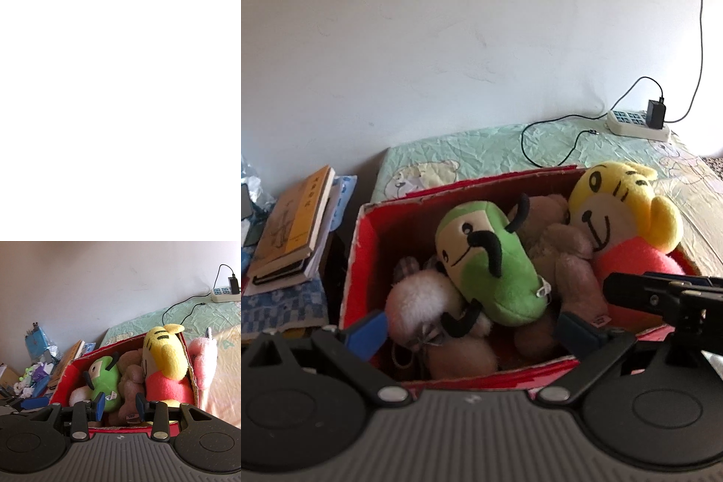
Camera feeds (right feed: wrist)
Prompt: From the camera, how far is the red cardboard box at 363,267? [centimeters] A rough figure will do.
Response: 24 cm

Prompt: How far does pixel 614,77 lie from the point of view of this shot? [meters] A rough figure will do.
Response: 0.58 m

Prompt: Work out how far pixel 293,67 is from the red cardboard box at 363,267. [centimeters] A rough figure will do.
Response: 58 cm

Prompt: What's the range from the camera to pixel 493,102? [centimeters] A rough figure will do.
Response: 61 cm

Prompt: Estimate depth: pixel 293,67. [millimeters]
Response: 436 mm

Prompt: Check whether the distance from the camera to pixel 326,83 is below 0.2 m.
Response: no

